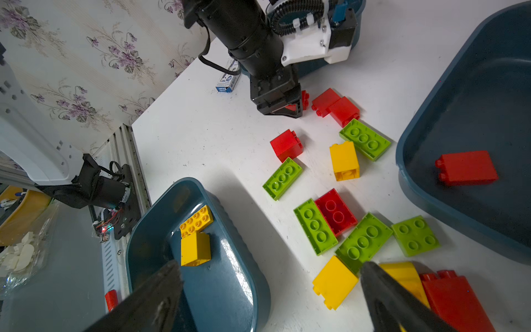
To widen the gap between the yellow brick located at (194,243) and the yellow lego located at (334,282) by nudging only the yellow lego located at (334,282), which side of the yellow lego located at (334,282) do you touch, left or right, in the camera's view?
Left.
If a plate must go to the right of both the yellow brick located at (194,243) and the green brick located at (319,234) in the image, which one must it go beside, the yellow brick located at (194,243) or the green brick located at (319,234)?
The green brick.
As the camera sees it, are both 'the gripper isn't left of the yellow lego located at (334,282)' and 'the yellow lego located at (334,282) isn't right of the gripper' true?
No.
